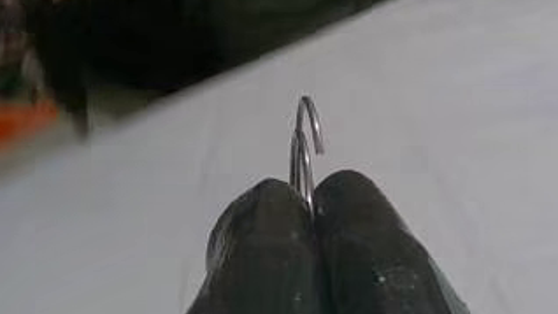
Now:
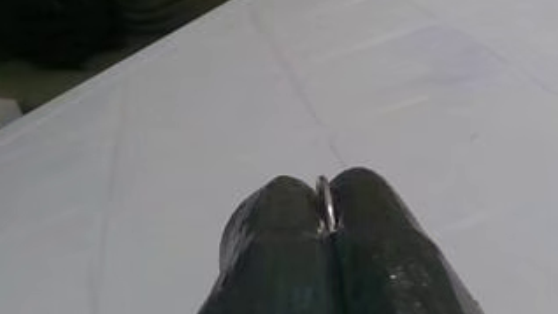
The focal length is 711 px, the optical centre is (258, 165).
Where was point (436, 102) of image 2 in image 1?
[534, 132]
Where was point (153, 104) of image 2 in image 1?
[249, 119]
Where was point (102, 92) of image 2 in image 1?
[200, 106]
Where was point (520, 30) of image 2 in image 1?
out of view
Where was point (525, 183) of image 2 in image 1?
out of view
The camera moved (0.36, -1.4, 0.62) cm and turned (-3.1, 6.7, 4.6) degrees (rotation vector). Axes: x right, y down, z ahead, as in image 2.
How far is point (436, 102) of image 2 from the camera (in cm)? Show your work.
In image 1: (534, 132)
Lens distortion: small
Corrected for the turn = (534, 132) rotated by (3.1, -6.7, -4.6) degrees = (438, 77)
Shift in y = 77 - 102 = -25 px
Pixels from centre = 77 - 165 = -88 px
Depth = (focal length * move down - pixels from centre * move ahead) / shift = (711 * (-1.4) - (-88) * 0.62) / (-25) = (-995.4 - (-54.56)) / (-25) = -940.84 / (-25) = 37.6 cm
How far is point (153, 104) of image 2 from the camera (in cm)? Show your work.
In image 1: (249, 119)
Lens distortion: small
Corrected for the turn = (249, 119) rotated by (3.1, -6.7, -4.6) degrees = (160, 84)
Shift in y = 84 - 104 = -20 px
Pixels from centre = 84 - 165 = -81 px
Depth = (focal length * move down - pixels from centre * move ahead) / shift = (711 * (-1.4) - (-81) * 0.62) / (-20) = (-995.4 - (-50.22)) / (-20) = -945.18 / (-20) = 47.3 cm
